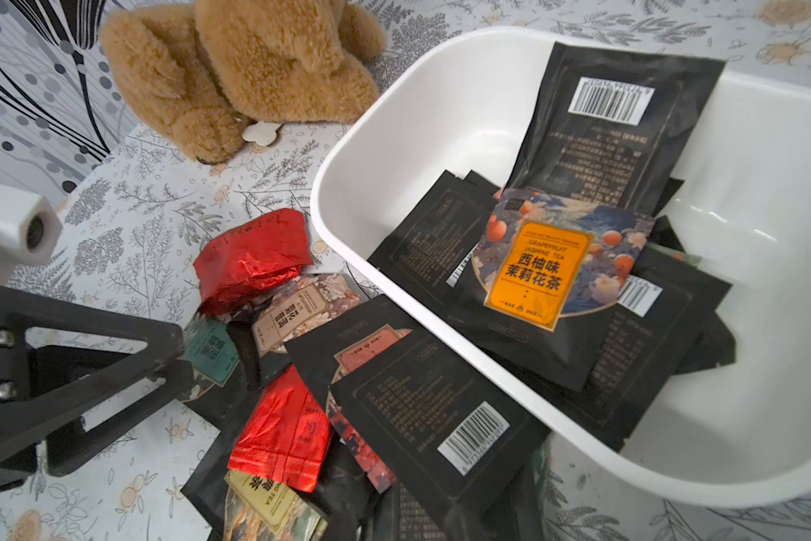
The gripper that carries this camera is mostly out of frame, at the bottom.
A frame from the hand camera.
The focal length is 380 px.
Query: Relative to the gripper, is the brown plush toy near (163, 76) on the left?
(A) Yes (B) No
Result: (A) Yes
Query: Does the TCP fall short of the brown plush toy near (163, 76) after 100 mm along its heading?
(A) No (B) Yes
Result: (B) Yes
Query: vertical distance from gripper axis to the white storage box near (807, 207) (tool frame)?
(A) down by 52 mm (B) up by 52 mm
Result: (B) up by 52 mm
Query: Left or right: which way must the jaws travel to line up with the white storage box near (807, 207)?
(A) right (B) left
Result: (A) right
